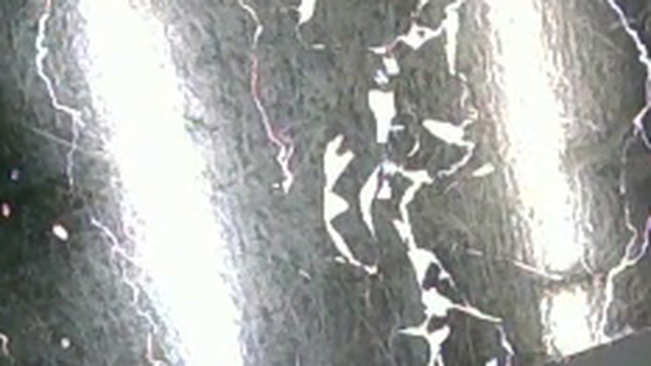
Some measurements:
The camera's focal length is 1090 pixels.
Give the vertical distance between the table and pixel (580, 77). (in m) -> ~0.000 metres
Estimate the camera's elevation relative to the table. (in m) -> ~0.280 metres
